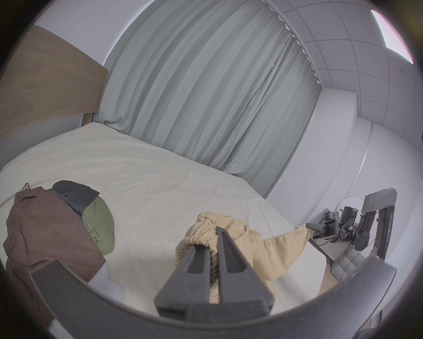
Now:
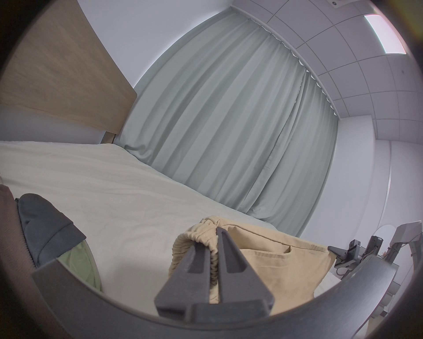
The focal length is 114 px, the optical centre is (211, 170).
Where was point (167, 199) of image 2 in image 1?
[147, 162]
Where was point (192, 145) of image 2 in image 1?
[166, 111]
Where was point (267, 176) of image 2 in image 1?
[237, 136]
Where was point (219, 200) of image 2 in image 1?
[194, 157]
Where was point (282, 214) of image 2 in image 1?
[254, 170]
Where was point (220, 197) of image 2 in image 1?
[196, 155]
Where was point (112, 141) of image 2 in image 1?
[92, 119]
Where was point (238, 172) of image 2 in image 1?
[211, 133]
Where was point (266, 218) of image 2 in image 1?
[238, 173]
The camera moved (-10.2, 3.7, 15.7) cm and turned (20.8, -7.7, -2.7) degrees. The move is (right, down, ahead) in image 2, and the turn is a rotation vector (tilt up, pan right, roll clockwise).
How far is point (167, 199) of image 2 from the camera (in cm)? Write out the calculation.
In image 1: (147, 162)
Lens distortion: too large to triangulate
Depth by eye ≈ 53.7 cm
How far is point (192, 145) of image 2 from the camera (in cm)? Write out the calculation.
In image 1: (166, 111)
Lens distortion: too large to triangulate
Depth by eye ≈ 96.9 cm
